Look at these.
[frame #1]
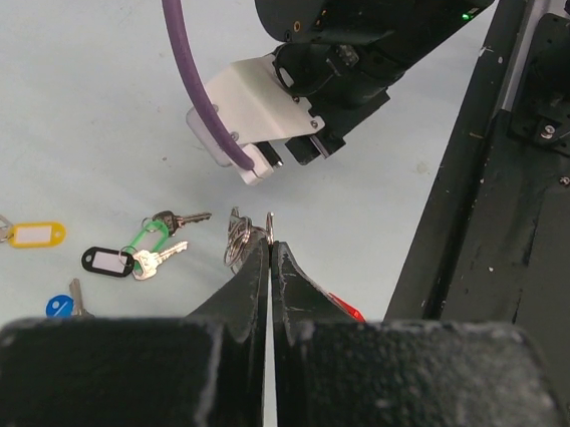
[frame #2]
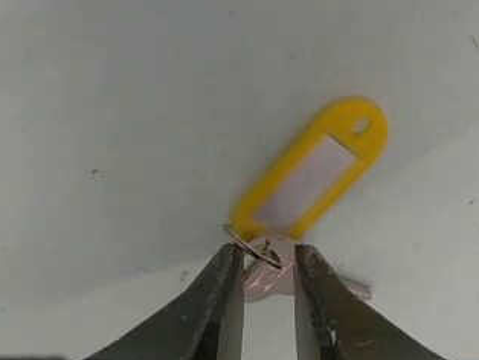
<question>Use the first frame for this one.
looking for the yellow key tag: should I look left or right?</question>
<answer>Left.</answer>
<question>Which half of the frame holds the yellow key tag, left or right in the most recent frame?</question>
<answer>Right.</answer>
